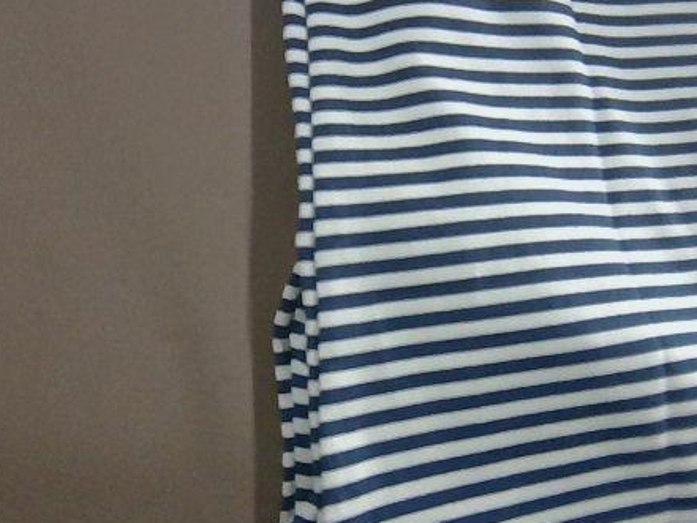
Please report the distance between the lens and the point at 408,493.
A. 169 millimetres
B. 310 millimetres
A
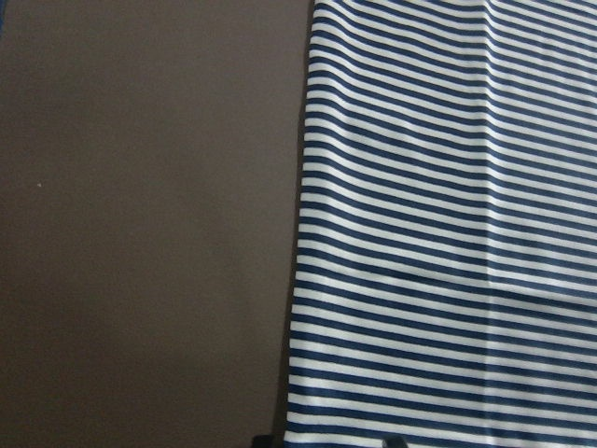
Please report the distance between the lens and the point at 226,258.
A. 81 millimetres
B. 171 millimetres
B
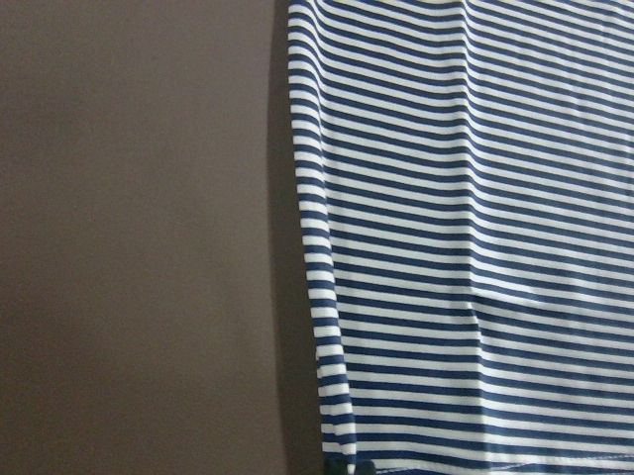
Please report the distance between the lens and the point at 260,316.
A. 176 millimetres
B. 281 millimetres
A
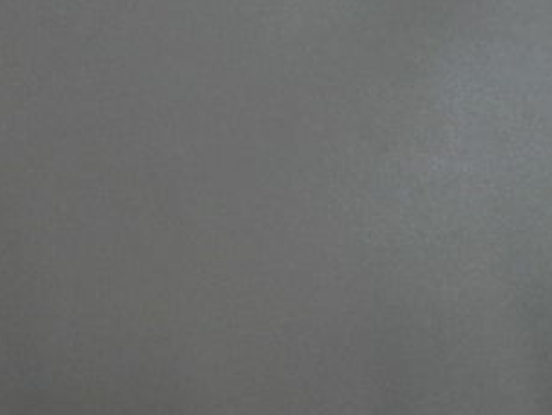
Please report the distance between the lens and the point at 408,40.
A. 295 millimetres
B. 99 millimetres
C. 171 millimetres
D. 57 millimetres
A
